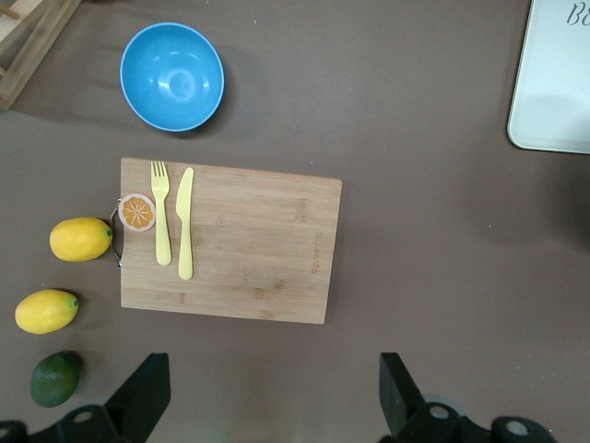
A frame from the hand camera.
Check which of the spot at pixel (164, 426) and the spot at pixel (163, 48) is farther from the camera. Answer in a sentence.

The spot at pixel (164, 426) is more distant.

Check which of the spot at pixel (526, 259) and the spot at pixel (179, 102) is farther from the camera. Answer in a sentence.

The spot at pixel (526, 259) is more distant.

Checking: how far is the spot at pixel (535, 295) from the spot at pixel (164, 426)? Use centimeters. A rough figure will do. Tell me briefly.

Approximately 69 centimeters.

In this photo, does the spot at pixel (244, 342) lie less than 100 centimeters from the point the shot was taken from?

Yes

What is the distance between the camera and the spot at pixel (235, 193)? Use centimeters. A rough figure will do. Tell me briefly.

Depth: 54 centimeters.

What is the depth value of the spot at pixel (535, 295)? Use centimeters. A rough figure will do. Answer in a sentence.

That's 60 centimeters.

how far away is the spot at pixel (244, 342) from the spot at pixel (235, 193)
Use centimeters. A rough figure will do. Answer in a sentence.

I'd say 25 centimeters.

